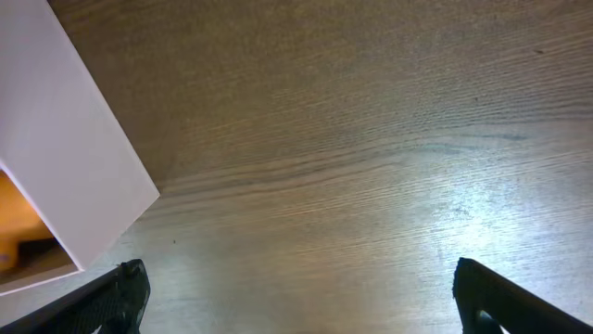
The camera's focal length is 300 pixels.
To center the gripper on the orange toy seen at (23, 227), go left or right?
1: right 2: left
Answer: 2
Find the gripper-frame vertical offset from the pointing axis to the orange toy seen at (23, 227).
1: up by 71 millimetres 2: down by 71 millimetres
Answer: 2
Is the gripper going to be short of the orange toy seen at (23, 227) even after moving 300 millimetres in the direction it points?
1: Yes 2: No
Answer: 2
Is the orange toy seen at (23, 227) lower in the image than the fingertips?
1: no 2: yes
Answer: 1
